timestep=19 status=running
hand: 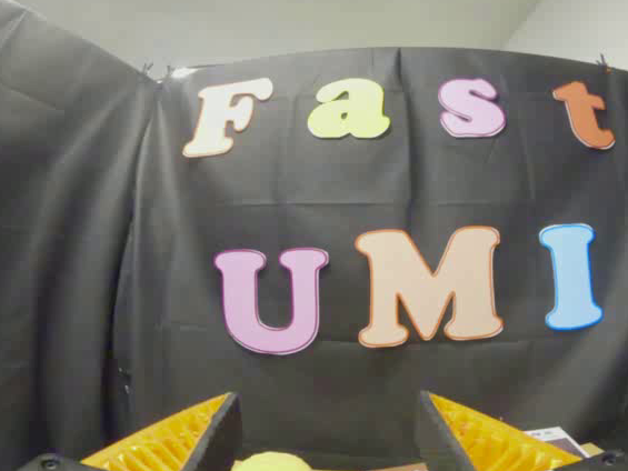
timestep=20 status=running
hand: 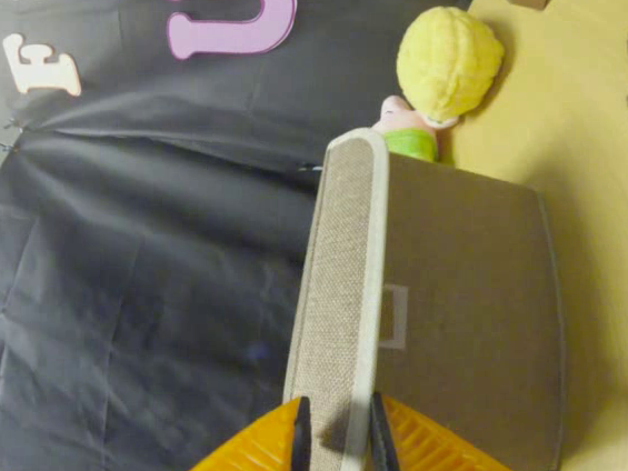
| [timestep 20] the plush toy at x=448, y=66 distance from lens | 13.3 inches |
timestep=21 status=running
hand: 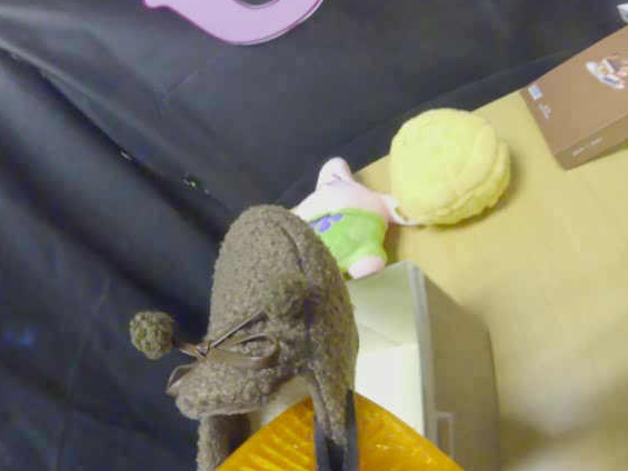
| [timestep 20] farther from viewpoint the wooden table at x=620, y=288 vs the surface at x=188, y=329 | The surface at x=188, y=329 |
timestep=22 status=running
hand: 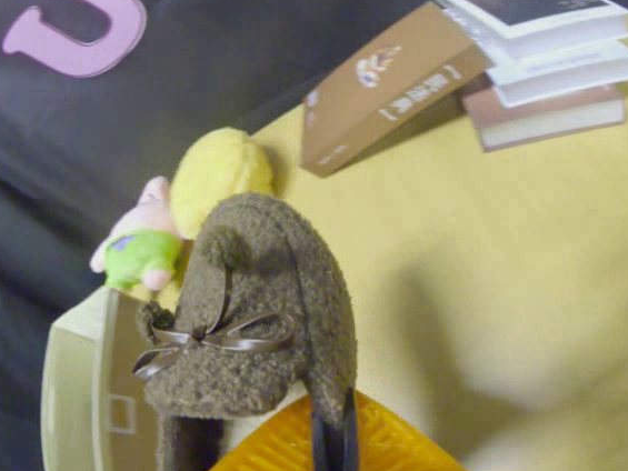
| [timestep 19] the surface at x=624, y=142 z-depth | 30.0 inches |
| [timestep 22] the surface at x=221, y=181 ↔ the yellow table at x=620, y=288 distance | 17.5 inches |
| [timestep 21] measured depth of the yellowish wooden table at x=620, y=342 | 9.3 inches |
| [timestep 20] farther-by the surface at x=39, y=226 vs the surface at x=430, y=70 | 21.4 inches |
